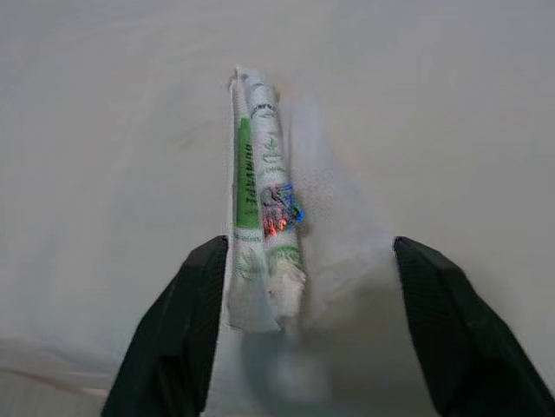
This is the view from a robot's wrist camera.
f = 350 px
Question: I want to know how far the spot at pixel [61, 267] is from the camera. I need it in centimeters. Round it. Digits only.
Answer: 19

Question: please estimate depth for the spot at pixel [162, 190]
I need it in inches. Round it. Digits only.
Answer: 7

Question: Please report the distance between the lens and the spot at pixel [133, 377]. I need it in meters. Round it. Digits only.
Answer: 0.06

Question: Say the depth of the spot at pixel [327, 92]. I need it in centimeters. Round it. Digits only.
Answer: 18

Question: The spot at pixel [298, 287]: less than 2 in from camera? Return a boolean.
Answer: False

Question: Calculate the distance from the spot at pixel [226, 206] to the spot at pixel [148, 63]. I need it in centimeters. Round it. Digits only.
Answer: 16

